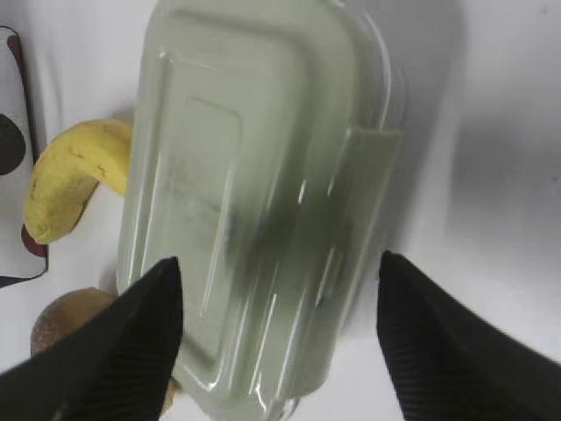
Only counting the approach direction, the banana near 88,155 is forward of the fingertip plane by one hundred thirty-six millimetres.
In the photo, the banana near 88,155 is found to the left of the gripper.
